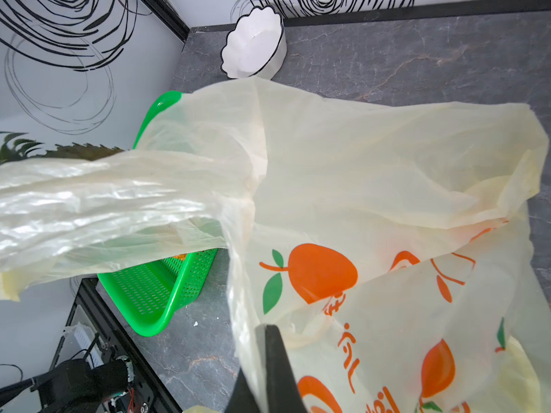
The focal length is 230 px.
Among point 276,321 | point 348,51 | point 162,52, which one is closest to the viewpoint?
point 276,321

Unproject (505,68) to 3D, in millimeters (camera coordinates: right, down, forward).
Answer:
(275, -155, 290)

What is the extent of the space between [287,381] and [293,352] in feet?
0.258

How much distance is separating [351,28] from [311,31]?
73 millimetres

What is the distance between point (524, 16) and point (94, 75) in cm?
77.7

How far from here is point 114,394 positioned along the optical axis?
44.9 cm

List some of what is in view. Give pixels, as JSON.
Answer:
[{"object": "pale-yellow plastic bag", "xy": [370, 171]}]

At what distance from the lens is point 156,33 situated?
1.996ft

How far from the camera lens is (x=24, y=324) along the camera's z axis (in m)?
0.569

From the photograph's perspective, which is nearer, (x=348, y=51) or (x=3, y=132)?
(x=348, y=51)

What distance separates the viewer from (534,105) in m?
0.272

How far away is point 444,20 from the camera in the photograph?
33.0 centimetres

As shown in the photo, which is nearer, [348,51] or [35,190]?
[35,190]

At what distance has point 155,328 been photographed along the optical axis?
353mm

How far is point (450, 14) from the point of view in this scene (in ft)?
1.087

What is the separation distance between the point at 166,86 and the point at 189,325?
0.617 m

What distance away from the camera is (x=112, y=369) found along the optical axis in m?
0.457

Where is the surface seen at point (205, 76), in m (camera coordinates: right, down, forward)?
(-0.169, -0.292, 0.546)
